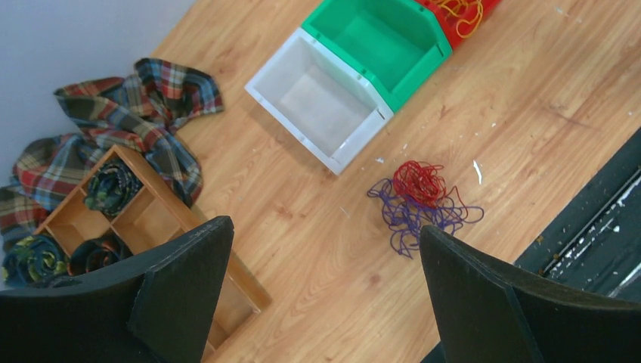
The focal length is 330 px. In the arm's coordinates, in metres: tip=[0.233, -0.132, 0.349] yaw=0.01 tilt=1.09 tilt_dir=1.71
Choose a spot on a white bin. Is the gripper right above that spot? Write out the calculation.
White bin: at (314, 94)
Going straight down, the gripper lands at: (386, 244)
Gap right in the image ≈ -0.108 m
Gap up in the image ≈ 0.238 m
Image right, in the arm's axes = (cos(yaw), sin(yaw)) = (cos(0.01), sin(0.01)) = (1.000, 0.010)
Image up, in the arm's axes = (-sin(yaw), cos(yaw)) = (-0.010, 1.000)
Move = gap right × image right + gap up × image up = -0.108 × (1.000, 0.010) + 0.238 × (-0.010, 1.000) = (-0.110, 0.237) m
Target = tip + move = (0.233, -0.132) + (-0.110, 0.237) = (0.123, 0.105) m
Distance to move = √((-0.110)² + 0.237²) = 0.261 m
Lined up (within 0.02 m)? 0.261 ≥ 0.02, so no
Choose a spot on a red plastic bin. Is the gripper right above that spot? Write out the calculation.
Red plastic bin: at (459, 26)
Going straight down, the gripper lands at: (386, 244)
Gap right in the image ≈ 0.113 m
Gap up in the image ≈ 0.298 m
Image right, in the arm's axes = (cos(yaw), sin(yaw)) = (cos(0.01), sin(0.01)) = (1.000, 0.010)
Image up, in the arm's axes = (-sin(yaw), cos(yaw)) = (-0.010, 1.000)
Move = gap right × image right + gap up × image up = 0.113 × (1.000, 0.010) + 0.298 × (-0.010, 1.000) = (0.110, 0.299) m
Target = tip + move = (0.233, -0.132) + (0.110, 0.299) = (0.343, 0.167) m
Distance to move = √(0.110² + 0.299²) = 0.319 m
Lined up (within 0.02 m)? 0.319 ≥ 0.02, so no
